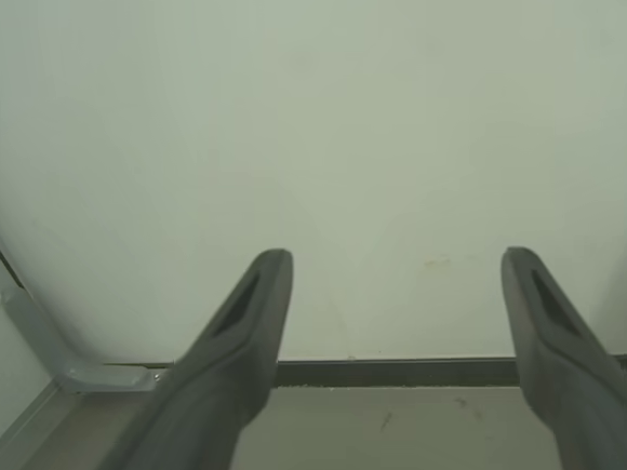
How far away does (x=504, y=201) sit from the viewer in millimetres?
556

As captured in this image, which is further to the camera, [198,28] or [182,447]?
[198,28]

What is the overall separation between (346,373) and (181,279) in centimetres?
27.0

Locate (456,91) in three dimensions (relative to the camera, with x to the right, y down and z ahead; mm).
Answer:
(142, -144, 515)

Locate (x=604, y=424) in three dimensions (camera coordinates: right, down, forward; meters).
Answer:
(0.039, 0.026, 0.065)

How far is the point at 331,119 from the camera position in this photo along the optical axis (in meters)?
0.582

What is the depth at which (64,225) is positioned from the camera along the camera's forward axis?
814 millimetres

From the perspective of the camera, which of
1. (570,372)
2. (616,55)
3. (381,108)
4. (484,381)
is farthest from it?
(484,381)

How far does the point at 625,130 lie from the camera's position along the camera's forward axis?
1.539ft

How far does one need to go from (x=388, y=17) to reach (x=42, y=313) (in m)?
0.710

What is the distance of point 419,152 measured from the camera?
1.848ft

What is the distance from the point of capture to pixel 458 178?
563 mm

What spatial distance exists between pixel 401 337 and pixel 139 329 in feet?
1.383

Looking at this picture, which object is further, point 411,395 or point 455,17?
point 411,395

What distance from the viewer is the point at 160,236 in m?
0.763

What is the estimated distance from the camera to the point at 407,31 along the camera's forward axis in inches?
19.86

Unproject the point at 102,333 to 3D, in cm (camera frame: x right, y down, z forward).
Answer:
(-33.2, 15.9, 92.1)

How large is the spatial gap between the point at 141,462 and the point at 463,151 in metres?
0.519

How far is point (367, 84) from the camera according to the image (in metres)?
0.547

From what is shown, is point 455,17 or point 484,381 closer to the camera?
point 455,17

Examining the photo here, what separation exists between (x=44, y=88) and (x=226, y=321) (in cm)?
69.6

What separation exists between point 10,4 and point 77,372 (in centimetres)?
53.3

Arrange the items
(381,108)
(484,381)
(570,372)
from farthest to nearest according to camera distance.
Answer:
(484,381), (381,108), (570,372)
